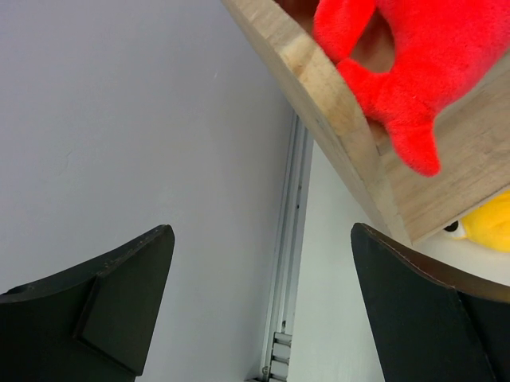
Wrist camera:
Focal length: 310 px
**The yellow doll, relative to the gripper: left side or right side?**
right

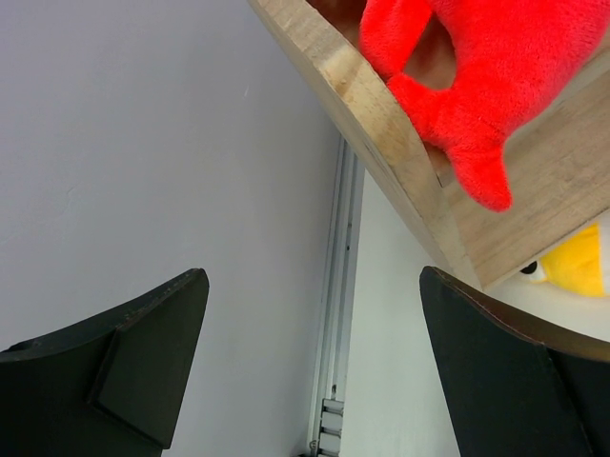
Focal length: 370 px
**The yellow doll, relative to the gripper: left side or right side?**
right

